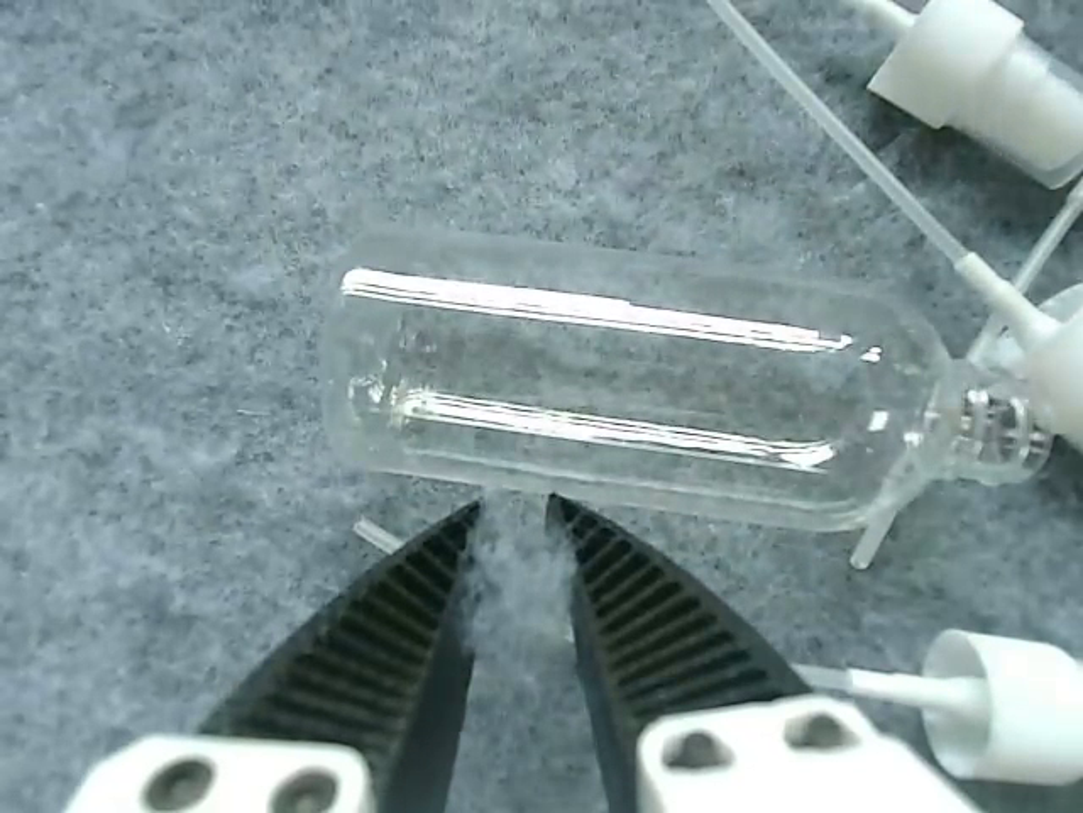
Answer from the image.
The real-world width of the small bottle at column 588, row 373 is close to 5 cm.
The estimated depth of the small bottle at column 588, row 373 from the camera is 15 cm.
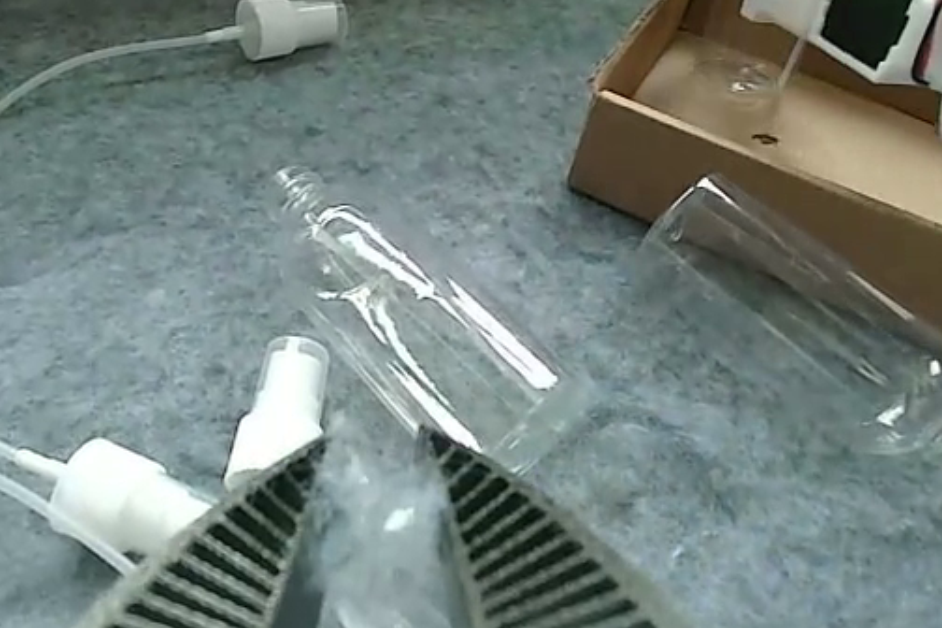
The estimated depth of the small bottle at column 453, row 367 from the camera is 25 cm.
